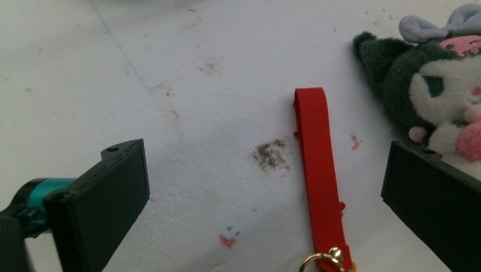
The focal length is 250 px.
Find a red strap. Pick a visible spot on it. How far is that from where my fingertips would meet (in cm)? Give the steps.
Where the fingertips would meet: at (261, 152), depth ≈ 11.4 cm
Red strap: at (313, 133), depth ≈ 14.4 cm
Forward = object depth − fingertip depth = 14.4 − 11.4 = 3.0 cm
Right of the fingertips ≈ 3.3 cm
Down from the fingertips ≈ -0.9 cm
Straight-line distance = √(forward² + right² + down²) = √(3.0² + 3.3² + (-0.9)²) = 4.5 cm
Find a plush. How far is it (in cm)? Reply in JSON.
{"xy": [423, 67], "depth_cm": 13.2}
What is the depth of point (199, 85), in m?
0.162
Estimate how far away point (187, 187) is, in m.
0.136
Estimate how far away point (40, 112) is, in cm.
14.6
